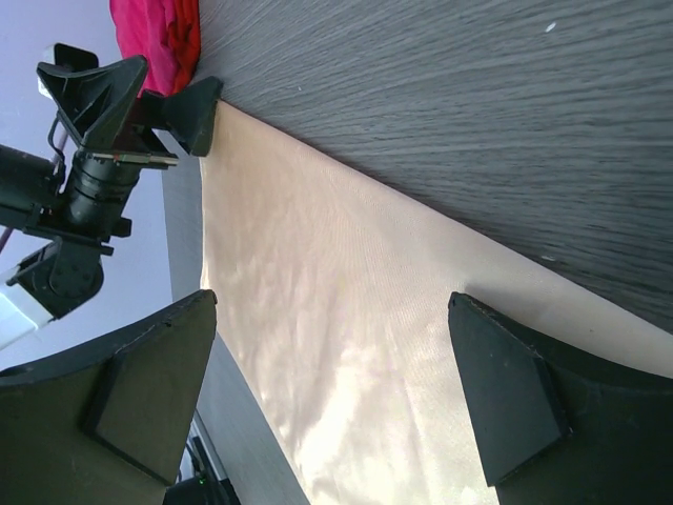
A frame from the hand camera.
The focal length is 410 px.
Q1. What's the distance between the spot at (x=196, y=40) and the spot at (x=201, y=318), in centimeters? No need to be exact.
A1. about 37 cm

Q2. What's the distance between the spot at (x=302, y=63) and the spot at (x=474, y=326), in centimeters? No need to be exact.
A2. about 18 cm

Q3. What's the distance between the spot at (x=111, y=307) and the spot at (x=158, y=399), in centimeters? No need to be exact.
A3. about 75 cm

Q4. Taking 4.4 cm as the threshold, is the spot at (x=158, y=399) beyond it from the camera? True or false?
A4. true

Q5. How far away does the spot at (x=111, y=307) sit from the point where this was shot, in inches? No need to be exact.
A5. about 30 in

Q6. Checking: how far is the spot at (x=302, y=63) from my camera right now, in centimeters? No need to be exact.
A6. about 24 cm

